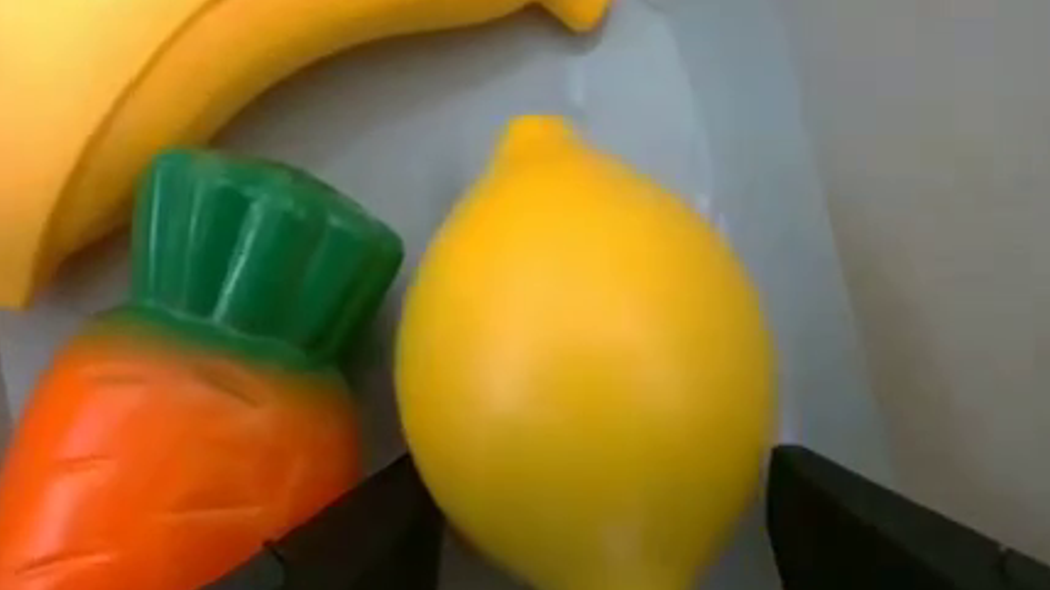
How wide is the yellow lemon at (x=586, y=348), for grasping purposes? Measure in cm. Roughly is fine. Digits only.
4
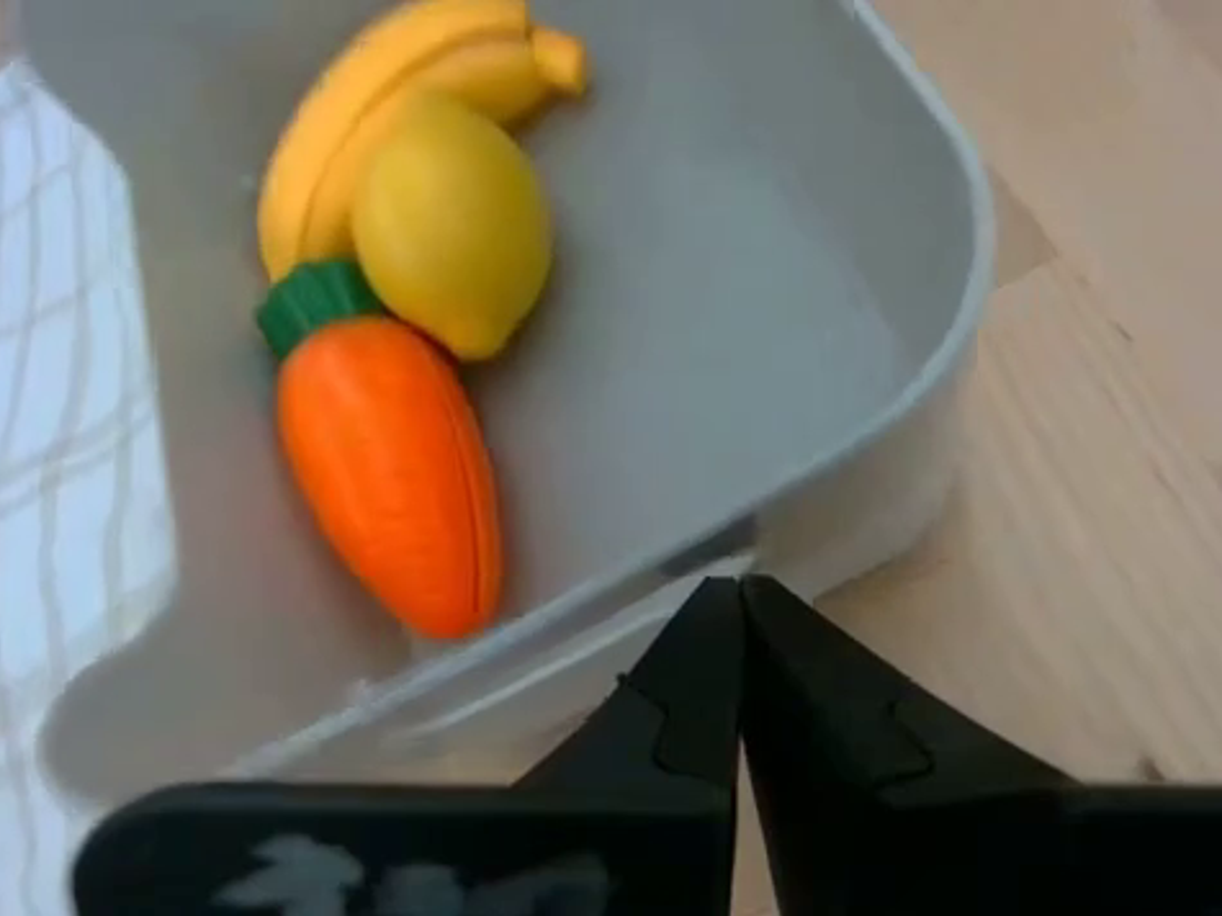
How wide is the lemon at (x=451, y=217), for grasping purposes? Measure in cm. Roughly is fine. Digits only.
4
